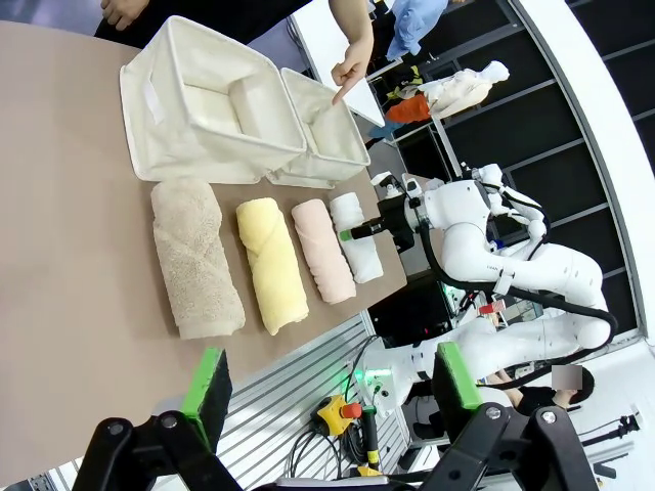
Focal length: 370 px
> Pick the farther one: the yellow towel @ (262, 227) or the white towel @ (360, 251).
white towel
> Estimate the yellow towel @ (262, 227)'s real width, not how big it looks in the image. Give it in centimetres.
7.3
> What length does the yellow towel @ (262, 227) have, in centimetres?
20.5
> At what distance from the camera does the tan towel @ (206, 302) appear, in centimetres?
42.2
